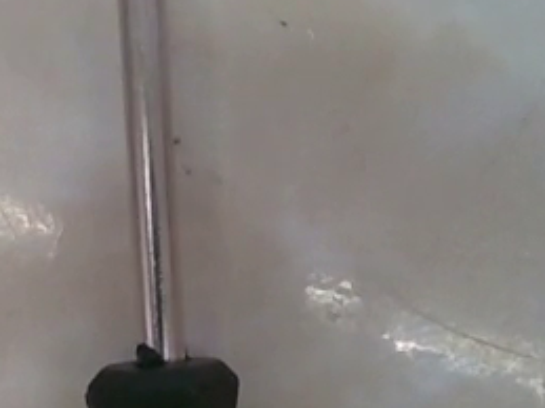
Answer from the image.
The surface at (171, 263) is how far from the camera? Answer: 9.1cm.
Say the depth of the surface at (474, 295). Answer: 9.5cm.
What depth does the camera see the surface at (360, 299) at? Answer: 9.4cm.
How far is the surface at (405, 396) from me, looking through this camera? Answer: 9.3cm.
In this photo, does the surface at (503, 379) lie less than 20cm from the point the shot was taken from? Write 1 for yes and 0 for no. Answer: 1
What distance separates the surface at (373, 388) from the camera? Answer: 9.3cm.
